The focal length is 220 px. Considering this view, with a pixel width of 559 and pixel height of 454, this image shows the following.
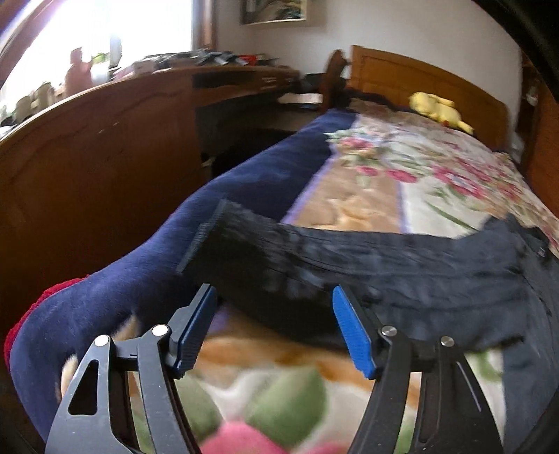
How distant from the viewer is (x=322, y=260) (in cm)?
18.6

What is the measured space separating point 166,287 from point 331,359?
13.0cm

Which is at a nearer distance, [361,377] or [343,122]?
[361,377]

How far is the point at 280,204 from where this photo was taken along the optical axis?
26.7 cm

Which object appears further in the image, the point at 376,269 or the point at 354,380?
the point at 376,269

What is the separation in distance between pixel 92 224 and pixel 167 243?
519 millimetres

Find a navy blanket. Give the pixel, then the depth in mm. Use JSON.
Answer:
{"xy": [157, 265], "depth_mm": 151}

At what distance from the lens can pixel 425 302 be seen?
0.157 meters

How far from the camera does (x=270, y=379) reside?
0.381 ft

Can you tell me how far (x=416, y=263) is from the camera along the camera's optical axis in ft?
0.634

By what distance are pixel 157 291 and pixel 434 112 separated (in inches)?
62.74

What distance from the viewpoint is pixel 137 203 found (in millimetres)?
599

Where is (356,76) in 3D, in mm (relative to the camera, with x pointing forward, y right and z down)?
(1145, 588, -1140)

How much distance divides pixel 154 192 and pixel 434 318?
2.579 ft

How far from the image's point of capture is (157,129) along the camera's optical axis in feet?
1.858

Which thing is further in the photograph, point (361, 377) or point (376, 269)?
point (376, 269)

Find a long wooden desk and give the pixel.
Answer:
(87,146)

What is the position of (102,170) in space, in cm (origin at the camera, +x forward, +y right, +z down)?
(43.9, -48.0, -18.1)

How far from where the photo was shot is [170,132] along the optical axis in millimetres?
620

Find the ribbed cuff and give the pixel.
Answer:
(206, 241)
